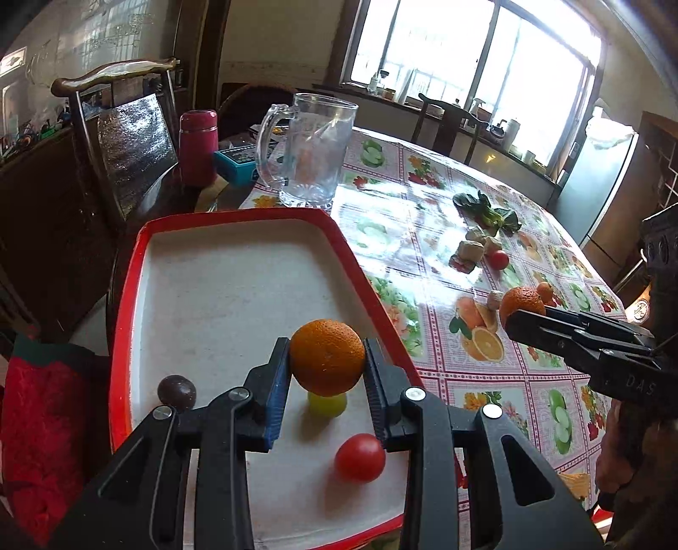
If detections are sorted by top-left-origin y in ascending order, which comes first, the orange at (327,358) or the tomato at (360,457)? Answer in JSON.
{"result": "the orange"}
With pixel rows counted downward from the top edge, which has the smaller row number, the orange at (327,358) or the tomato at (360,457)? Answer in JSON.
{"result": "the orange"}
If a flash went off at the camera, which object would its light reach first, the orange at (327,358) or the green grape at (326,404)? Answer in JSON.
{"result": "the orange"}
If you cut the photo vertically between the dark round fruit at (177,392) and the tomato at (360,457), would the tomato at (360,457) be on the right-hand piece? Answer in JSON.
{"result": "yes"}
